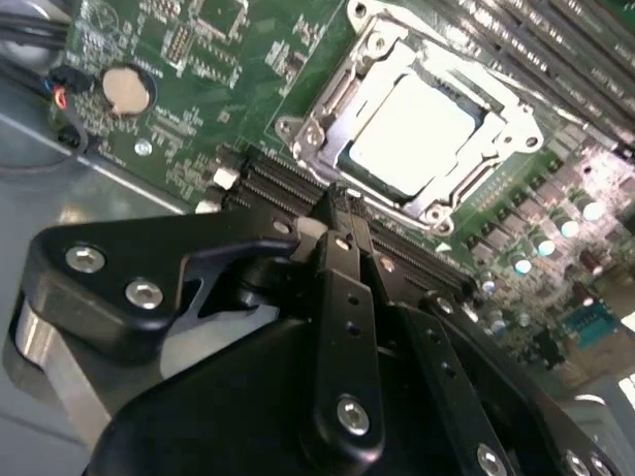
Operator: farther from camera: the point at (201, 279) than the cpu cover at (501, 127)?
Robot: no
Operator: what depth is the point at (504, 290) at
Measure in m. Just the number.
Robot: 0.23
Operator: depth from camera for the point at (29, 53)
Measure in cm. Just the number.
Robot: 19
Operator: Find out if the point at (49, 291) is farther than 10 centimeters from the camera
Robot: no
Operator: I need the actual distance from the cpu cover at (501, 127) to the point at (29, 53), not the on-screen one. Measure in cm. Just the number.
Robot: 22
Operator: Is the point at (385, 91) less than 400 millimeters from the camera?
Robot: yes
